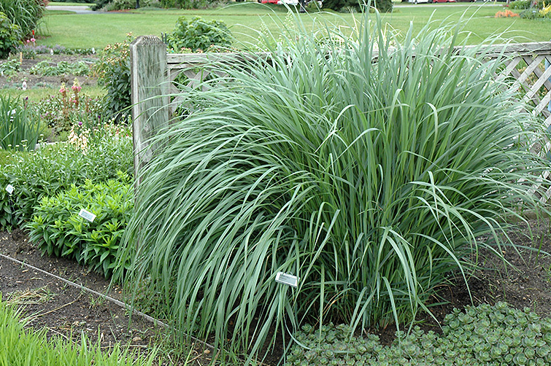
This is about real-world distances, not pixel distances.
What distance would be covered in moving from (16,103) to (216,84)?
3206 mm

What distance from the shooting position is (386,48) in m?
2.61

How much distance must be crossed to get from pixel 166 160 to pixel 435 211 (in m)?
1.31

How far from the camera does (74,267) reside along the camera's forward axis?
3497 mm

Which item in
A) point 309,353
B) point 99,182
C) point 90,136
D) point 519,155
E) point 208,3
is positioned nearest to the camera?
point 309,353

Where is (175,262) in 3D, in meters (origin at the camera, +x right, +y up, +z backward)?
(-0.50, -0.40, -2.65)

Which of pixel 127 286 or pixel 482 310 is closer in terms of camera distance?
pixel 482 310

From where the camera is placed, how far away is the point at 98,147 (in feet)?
14.1

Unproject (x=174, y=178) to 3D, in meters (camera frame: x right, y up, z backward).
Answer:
(-0.51, 0.02, -2.66)

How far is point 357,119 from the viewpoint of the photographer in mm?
2422

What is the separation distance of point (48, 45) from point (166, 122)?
13750 millimetres

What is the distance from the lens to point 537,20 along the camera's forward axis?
21555 millimetres

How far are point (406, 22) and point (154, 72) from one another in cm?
2270

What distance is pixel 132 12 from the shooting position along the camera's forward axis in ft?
109

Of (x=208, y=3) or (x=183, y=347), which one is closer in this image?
(x=183, y=347)

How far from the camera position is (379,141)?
2420 mm

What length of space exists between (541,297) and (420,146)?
1.33m

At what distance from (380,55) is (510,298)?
1.56 m

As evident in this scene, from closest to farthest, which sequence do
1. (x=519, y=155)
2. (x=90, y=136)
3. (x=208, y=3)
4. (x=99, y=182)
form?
(x=519, y=155) → (x=99, y=182) → (x=90, y=136) → (x=208, y=3)

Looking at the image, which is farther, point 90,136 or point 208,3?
point 208,3

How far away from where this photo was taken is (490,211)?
242 cm

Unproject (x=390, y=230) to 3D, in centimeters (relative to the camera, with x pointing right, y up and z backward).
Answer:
(48, -19, -219)

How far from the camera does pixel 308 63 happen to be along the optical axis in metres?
2.82
